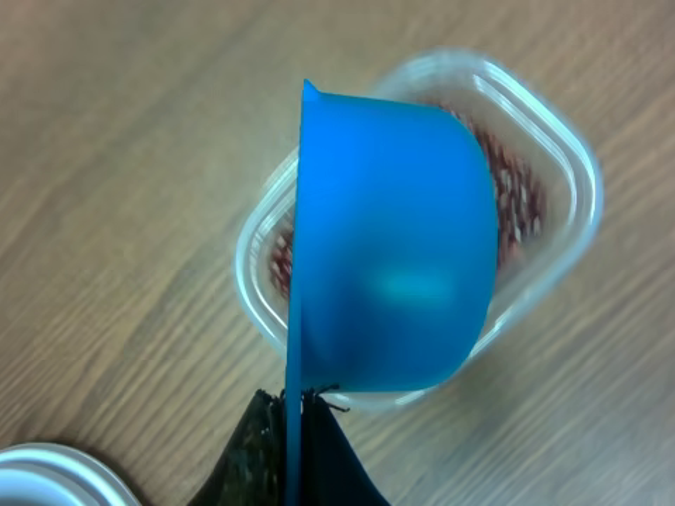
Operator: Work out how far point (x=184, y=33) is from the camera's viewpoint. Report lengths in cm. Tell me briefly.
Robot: The depth is 29.1 centimeters.
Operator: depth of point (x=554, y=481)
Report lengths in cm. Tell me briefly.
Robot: That's 27.1 centimeters.
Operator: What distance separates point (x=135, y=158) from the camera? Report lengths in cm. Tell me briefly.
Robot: 29.0 centimeters from the camera.
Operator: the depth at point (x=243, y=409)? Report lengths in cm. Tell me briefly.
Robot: 28.2 centimeters from the camera.
